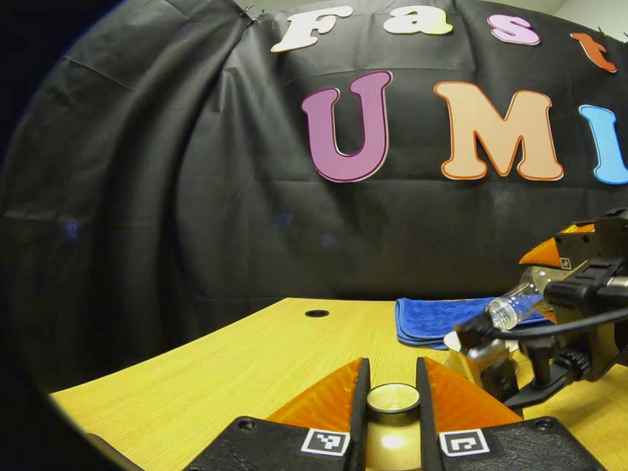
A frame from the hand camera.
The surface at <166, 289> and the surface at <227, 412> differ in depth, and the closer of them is the surface at <227, 412>.
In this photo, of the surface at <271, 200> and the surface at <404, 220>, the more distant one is the surface at <271, 200>.
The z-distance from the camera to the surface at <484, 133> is 554 mm.
